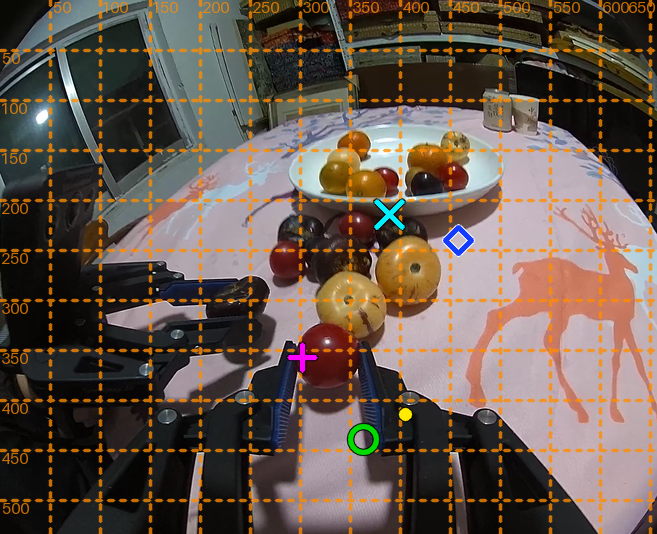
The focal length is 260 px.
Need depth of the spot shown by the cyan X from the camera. Looks like 217 millimetres.
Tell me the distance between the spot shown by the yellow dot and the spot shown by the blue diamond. That's roughly 170 millimetres.
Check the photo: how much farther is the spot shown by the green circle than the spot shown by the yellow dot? Estimated 39 millimetres.
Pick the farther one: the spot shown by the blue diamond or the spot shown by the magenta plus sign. The farther one is the spot shown by the blue diamond.
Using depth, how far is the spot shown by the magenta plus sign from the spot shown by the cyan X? 151 millimetres or so.
